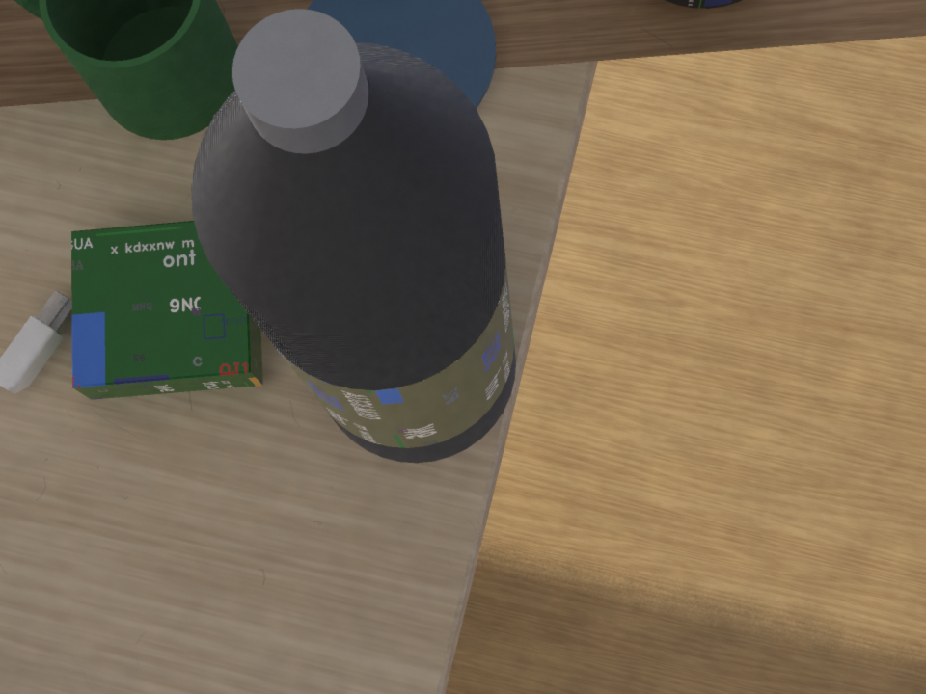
Q: Of the box @ <155, 315> and the bottle @ <363, 233>, which sits deeper in the scene?
A: The box.
Q: Distance between the plug @ <35, 344> and the spot at <525, 59> please
Round it.
A: 0.26 meters.
Q: For this image, determine the depth of the spot at <388, 111>. Round it.
A: 0.36 meters.
Q: What's the range from the camera to the plug @ <35, 344>? Round it.
A: 0.63 meters.
Q: Please identify which of the spot at <721, 188> and the spot at <525, 59> is nearest the camera.
A: The spot at <525, 59>.
